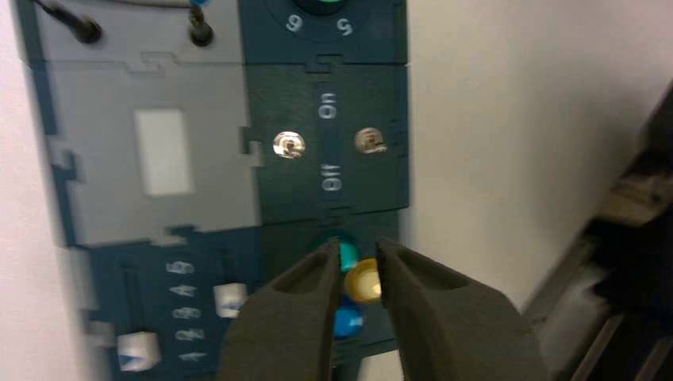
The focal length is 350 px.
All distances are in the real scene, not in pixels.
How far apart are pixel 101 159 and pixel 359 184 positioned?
0.505 ft

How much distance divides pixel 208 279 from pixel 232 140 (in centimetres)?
8.8

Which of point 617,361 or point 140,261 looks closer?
point 140,261

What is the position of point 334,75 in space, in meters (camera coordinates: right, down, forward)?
(0.000, -0.075, 0.220)

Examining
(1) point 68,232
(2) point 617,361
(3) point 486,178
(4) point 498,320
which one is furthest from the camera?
(2) point 617,361

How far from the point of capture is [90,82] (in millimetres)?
185

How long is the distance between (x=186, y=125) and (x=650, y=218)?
0.46 metres

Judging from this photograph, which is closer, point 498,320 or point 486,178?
point 498,320

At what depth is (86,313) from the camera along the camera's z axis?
19.8cm

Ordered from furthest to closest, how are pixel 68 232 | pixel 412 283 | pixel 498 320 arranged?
pixel 68 232 → pixel 412 283 → pixel 498 320

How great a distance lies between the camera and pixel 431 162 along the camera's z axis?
1.121 feet

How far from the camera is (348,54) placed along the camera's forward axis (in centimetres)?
22.0

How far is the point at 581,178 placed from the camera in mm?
399

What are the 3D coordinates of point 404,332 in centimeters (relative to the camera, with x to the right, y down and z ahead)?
(2.2, 4.6, 11.0)

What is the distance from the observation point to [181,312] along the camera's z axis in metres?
0.21

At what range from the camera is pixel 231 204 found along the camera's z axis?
213 millimetres

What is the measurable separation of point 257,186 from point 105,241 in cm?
9.2

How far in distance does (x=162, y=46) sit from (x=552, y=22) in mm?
381

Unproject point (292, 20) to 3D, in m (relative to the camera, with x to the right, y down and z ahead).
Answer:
(-0.026, -0.104, 0.208)

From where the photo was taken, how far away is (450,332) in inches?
2.83

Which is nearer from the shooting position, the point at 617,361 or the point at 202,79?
the point at 202,79

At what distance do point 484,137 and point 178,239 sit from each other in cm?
30.2

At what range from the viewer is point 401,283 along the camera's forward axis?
10.3 centimetres
